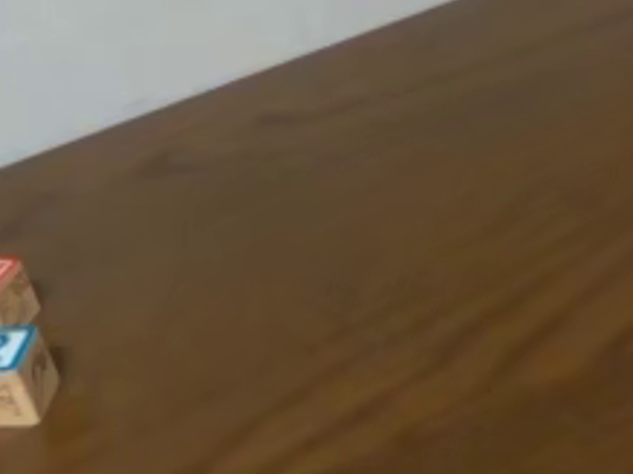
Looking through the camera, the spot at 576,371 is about 35 centimetres away.
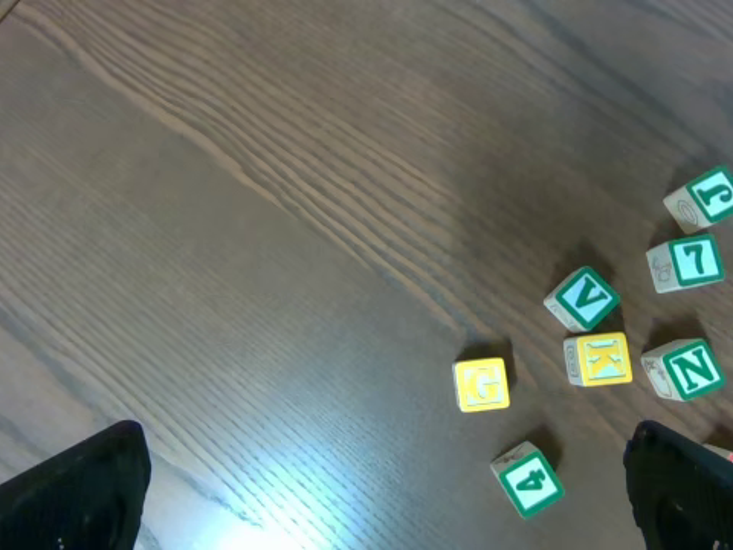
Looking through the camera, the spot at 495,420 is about 33 centimetres away.
